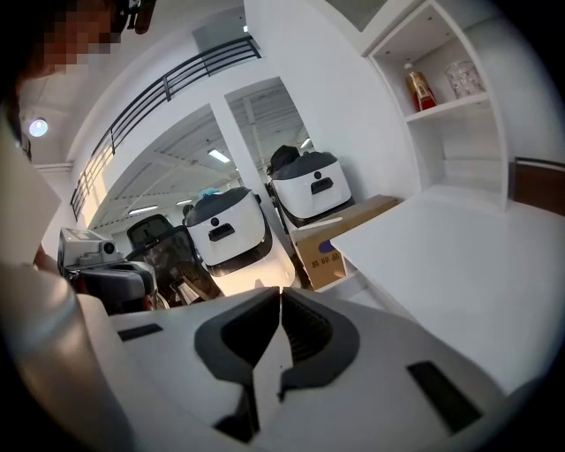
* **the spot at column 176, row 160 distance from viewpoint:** 2365 mm
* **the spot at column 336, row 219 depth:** 661 mm
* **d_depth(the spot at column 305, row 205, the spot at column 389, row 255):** 693 mm
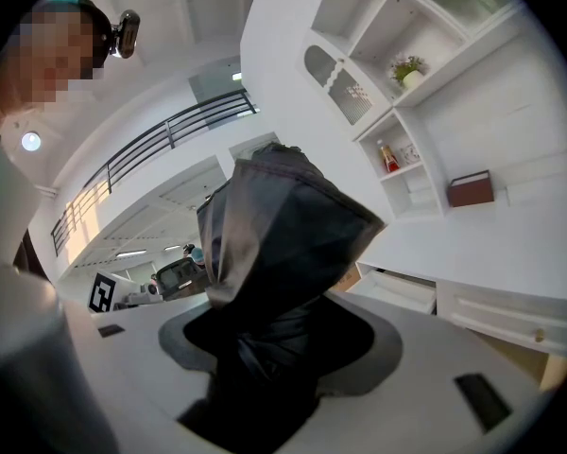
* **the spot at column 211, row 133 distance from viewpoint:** 1768 mm
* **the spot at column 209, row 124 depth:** 1966 mm
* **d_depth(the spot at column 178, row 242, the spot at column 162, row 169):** 2416 mm
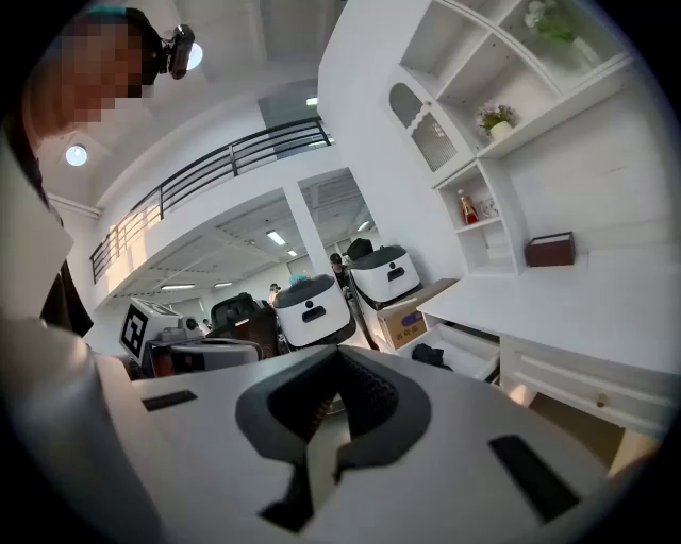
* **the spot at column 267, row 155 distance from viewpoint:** 2108 mm
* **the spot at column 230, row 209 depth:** 1833 mm
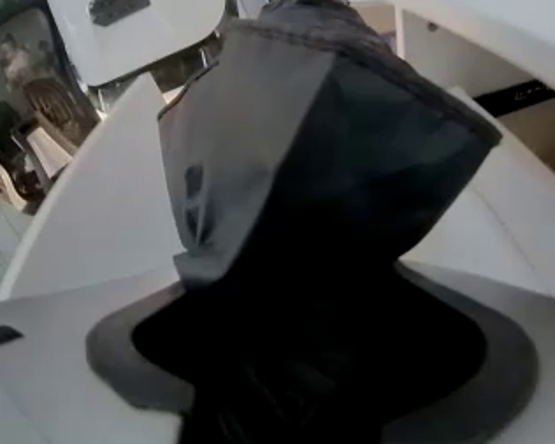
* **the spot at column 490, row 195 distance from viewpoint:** 208 mm
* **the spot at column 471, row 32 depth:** 77 mm
